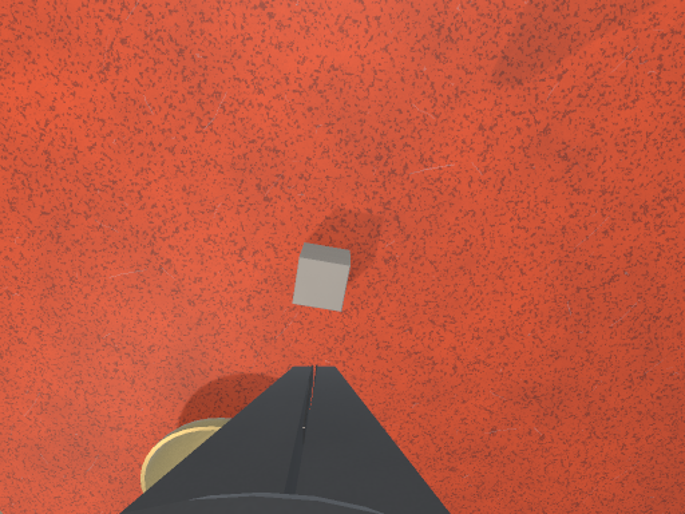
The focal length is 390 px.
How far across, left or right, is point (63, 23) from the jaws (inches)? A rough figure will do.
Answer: 6 in left
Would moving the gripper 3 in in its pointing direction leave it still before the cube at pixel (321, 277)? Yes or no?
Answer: yes
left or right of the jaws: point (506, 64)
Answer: right
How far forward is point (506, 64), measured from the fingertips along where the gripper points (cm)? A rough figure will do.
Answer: approx. 12 cm
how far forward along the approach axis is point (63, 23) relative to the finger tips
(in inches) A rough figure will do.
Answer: approx. 5 in
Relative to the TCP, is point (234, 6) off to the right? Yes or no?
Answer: no
